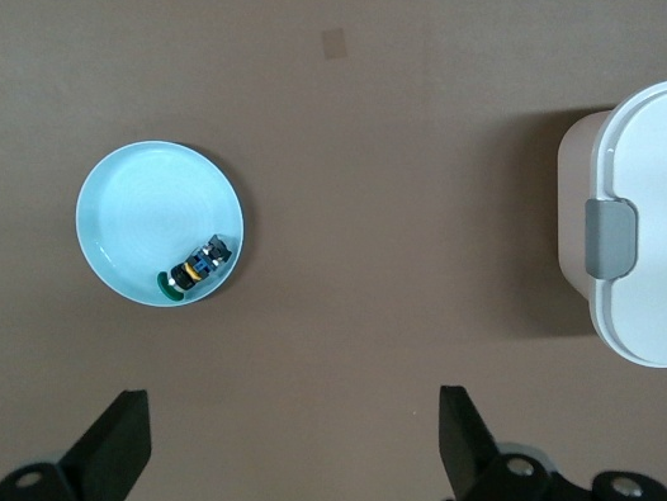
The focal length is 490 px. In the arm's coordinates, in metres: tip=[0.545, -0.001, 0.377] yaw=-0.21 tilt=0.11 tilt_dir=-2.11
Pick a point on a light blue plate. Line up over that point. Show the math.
Light blue plate: at (154, 199)
Spot straight below the gripper: (331, 201)
Gap right in the picture ≈ -0.197 m
Gap up in the picture ≈ 0.004 m
Picture right, in the arm's axes = (cos(yaw), sin(yaw)) = (cos(-0.21), sin(-0.21)) = (0.978, -0.208)
Picture up, in the arm's axes = (-sin(yaw), cos(yaw)) = (0.208, 0.978)
Move = gap right × picture right + gap up × picture up = -0.197 × (0.978, -0.208) + 0.004 × (0.208, 0.978) = (-0.192, 0.045) m
Target = tip + move = (0.545, -0.001) + (-0.192, 0.045) = (0.353, 0.044) m
Length of the move = √((-0.192)² + 0.045²) = 0.197 m
Lined up before the move (within 0.02 m)? 0.197 ≥ 0.02, so no
